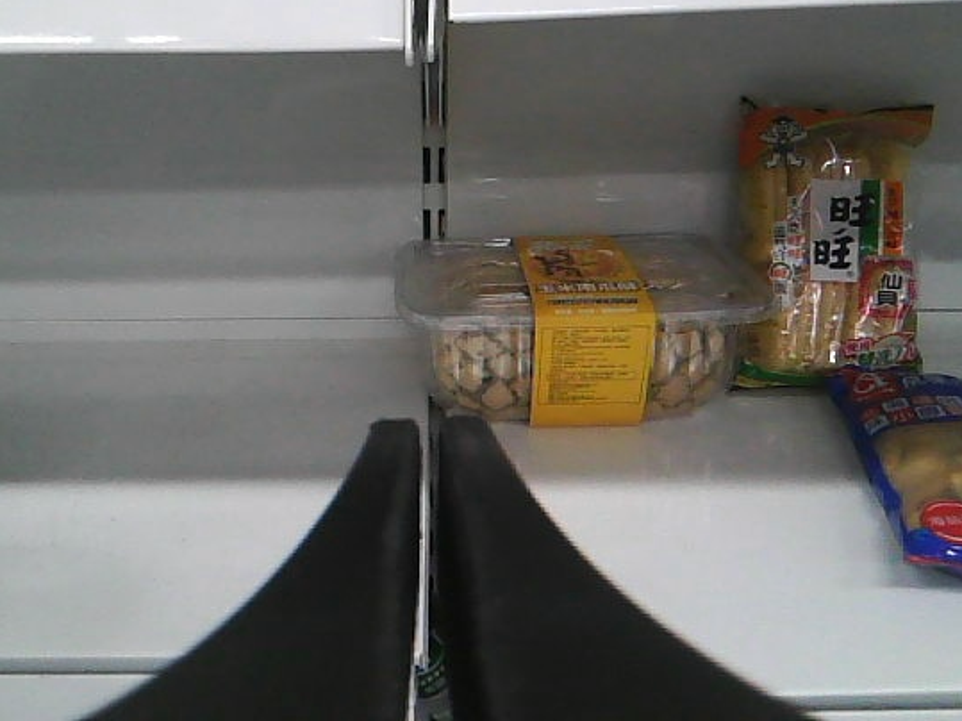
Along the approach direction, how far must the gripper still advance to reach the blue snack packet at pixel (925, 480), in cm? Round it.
29

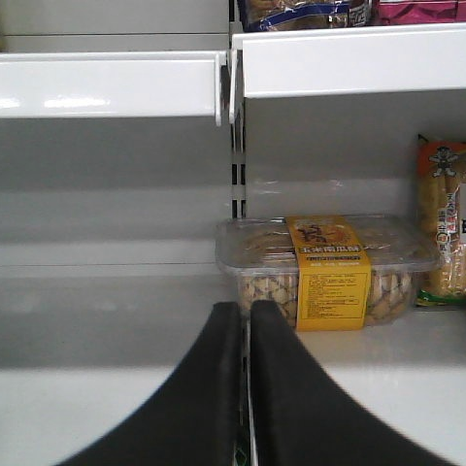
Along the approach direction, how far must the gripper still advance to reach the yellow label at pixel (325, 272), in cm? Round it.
33

